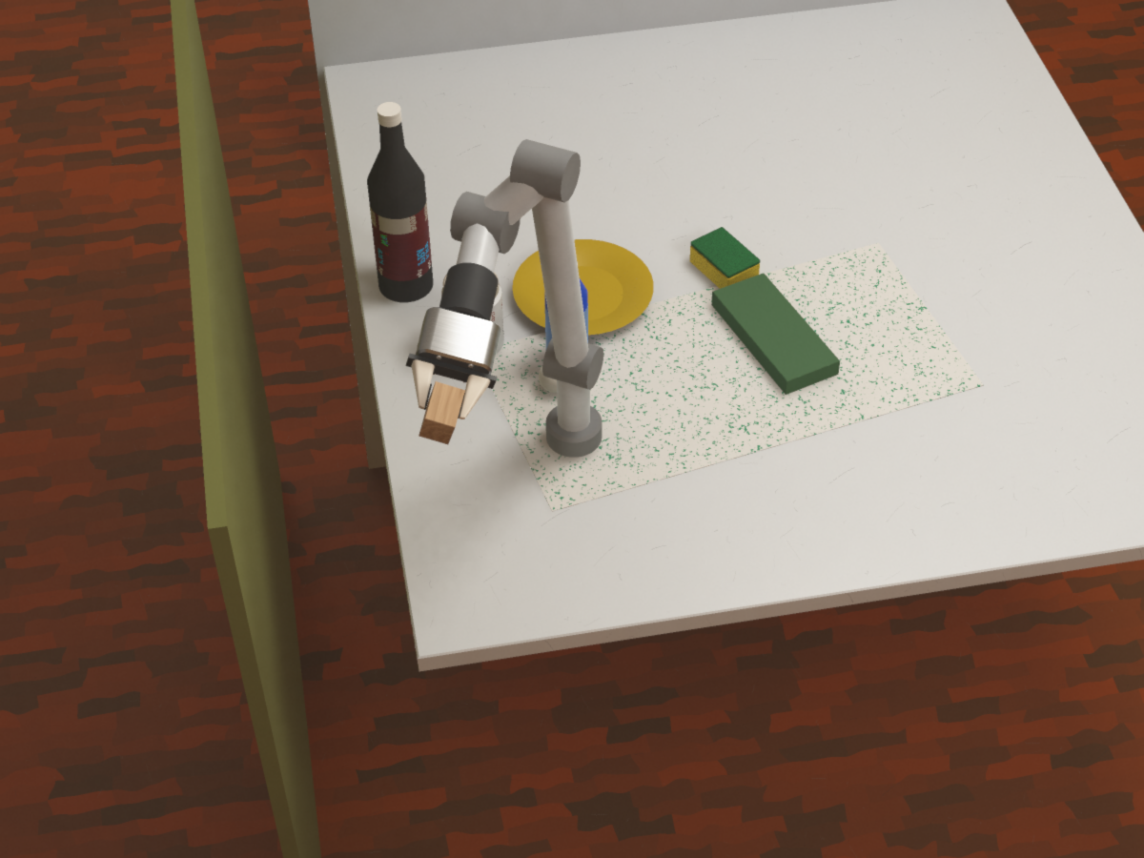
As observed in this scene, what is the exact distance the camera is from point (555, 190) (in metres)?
2.008

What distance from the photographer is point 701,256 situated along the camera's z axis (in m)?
2.626

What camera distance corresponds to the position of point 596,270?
2.646 meters

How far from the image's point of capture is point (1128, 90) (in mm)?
4467

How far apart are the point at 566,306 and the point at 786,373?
399 mm

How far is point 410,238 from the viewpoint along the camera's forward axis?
2532 mm

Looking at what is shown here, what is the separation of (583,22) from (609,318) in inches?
26.13

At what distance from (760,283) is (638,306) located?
17.0cm

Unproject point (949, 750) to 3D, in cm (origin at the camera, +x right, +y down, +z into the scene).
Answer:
(64.0, 54.5, 322.1)

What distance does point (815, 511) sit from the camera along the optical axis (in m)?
2.349

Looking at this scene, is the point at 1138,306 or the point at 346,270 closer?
the point at 1138,306

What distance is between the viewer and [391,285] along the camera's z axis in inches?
102.11

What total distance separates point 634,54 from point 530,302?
60.4 cm

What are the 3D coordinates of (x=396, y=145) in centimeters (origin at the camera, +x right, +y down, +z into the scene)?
(-22.6, -36.4, 244.3)

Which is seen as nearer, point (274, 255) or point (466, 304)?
point (466, 304)

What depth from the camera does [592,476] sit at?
94.08 inches

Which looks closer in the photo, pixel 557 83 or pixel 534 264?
pixel 534 264
